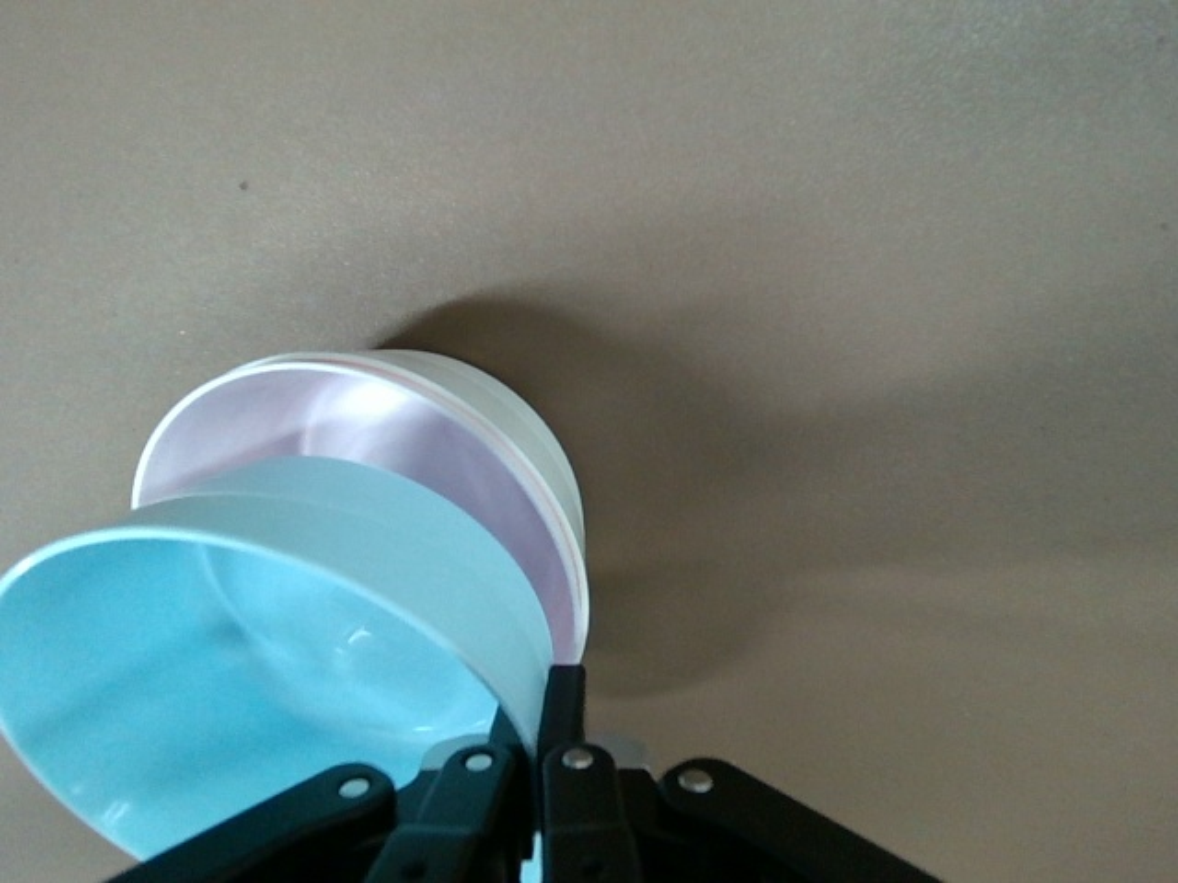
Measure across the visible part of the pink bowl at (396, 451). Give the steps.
Actual span ≈ 11.7 cm
Opposite edges: (190, 395), (584, 539)
Span in the image = √((584 - 190)² + (539 - 395)²) = 419 px
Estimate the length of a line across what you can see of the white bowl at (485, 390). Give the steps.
Actual span ≈ 11.8 cm
Opposite edges: (188, 395), (584, 539)
Span in the image = √((584 - 188)² + (539 - 395)²) = 421 px
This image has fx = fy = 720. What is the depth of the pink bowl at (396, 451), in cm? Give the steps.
Depth = focal length · actual span / span in the image = 720 · 11.7 / 419 = 20.1 cm
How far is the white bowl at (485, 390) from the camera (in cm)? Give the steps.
Depth = focal length · actual span / span in the image = 720 · 11.8 / 421 = 20.2 cm
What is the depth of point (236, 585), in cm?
18.0
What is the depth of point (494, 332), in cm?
19.2
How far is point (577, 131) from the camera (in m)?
0.168
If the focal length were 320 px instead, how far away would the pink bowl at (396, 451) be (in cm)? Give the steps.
Depth = focal length · actual span / span in the image = 320 · 11.7 / 419 = 8.9 cm
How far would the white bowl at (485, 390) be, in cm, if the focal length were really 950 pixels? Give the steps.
Depth = focal length · actual span / span in the image = 950 · 11.8 / 421 = 26.6 cm
